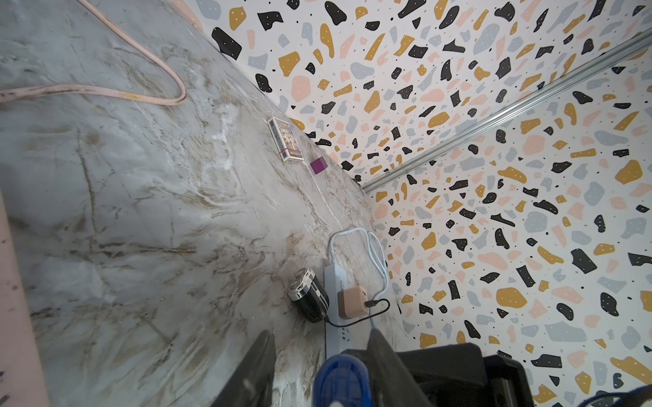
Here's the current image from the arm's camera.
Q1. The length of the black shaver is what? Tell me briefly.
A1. Looks like 7.4 centimeters.

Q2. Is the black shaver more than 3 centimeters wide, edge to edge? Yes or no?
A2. yes

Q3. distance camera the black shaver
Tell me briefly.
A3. I'd say 32.4 centimeters.

